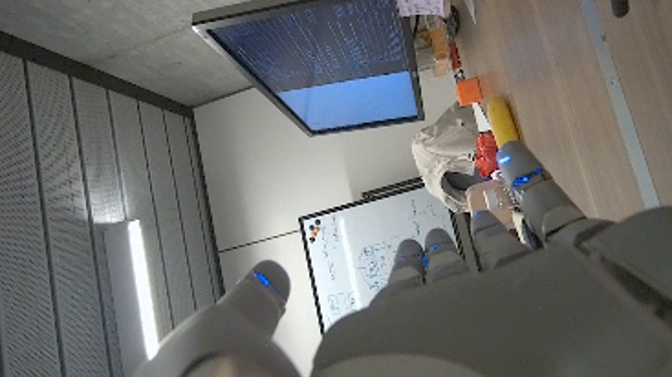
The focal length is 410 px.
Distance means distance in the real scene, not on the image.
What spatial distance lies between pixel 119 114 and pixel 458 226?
5.716ft

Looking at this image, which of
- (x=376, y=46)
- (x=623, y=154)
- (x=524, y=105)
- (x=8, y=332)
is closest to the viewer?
(x=623, y=154)

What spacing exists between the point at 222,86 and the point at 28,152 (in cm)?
113.2

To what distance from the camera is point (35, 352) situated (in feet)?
4.725

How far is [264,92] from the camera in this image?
0.960 m

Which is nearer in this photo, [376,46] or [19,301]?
[376,46]

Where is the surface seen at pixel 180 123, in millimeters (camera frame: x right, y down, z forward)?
(-958, -377, 2570)

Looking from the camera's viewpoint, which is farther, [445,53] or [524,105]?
[445,53]

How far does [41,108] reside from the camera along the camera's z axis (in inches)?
65.58

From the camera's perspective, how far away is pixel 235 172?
2686mm

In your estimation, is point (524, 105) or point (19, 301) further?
point (19, 301)

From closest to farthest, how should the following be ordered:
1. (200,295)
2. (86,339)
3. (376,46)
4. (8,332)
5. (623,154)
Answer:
(623,154) → (376,46) → (8,332) → (86,339) → (200,295)

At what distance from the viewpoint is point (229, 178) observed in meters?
2.691

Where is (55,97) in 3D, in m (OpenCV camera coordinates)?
(-1.158, -0.350, 1.747)

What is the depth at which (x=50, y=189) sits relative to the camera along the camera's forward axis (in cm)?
163.0

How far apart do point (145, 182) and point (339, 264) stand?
1.075 m

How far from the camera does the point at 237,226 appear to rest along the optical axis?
2.676m

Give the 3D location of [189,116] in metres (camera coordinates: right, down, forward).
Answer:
(-0.942, -0.437, 2.680)

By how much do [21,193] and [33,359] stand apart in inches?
20.83

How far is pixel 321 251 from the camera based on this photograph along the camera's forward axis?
6.789 ft

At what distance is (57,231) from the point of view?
1.618 metres

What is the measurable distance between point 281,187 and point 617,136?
95.92 inches

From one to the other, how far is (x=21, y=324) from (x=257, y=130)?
155.4 cm
